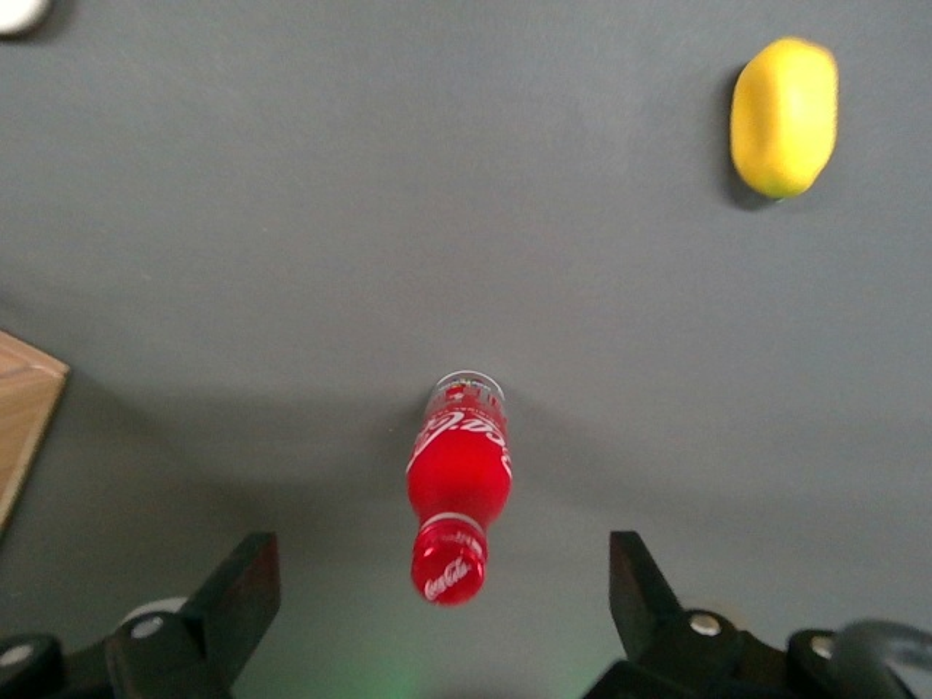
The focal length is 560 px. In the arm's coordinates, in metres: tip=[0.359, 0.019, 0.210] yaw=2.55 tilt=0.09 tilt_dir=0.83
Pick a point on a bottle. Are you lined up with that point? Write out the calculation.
Bottle: pixel (460, 462)
Going straight down, the gripper lands at: (463, 359)
Error right in the picture ≈ 0.004 m
Error up in the picture ≈ -0.011 m
Picture right, in the arm's axes = (cos(yaw), sin(yaw)) = (cos(2.55), sin(2.55)) = (-0.830, 0.558)
Picture up, in the arm's axes = (-sin(yaw), cos(yaw)) = (-0.558, -0.830)
Move = error right × picture right + error up × picture up = 0.004 × (-0.830, 0.558) + (-0.011) × (-0.558, -0.830) = (0.003, 0.011) m
New position = tip + move = (0.359, 0.019) + (0.003, 0.011) = (0.362, 0.030) m
Length of the move = √(0.003² + 0.011²) = 0.011 m
Lined up (within 0.02 m)? 0.011 < 0.02, so yes
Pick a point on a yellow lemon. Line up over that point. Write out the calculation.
Yellow lemon: pixel (784, 105)
Going straight down, the gripper lands at: (463, 359)
Error right in the picture ≈ 0.174 m
Error up in the picture ≈ 0.145 m
Picture right, in the arm's axes = (cos(yaw), sin(yaw)) = (cos(2.55), sin(2.55)) = (-0.830, 0.558)
Picture up, in the arm's axes = (-sin(yaw), cos(yaw)) = (-0.558, -0.830)
Move = error right × picture right + error up × picture up = 0.174 × (-0.830, 0.558) + 0.145 × (-0.558, -0.830) = (-0.225, -0.023) m
New position = tip + move = (0.359, 0.019) + (-0.225, -0.023) = (0.134, -0.004) m
Length of the move = √((-0.225)² + (-0.023)²) = 0.226 m
Already lined up (within 0.02 m)? 0.226 ≥ 0.02, so no
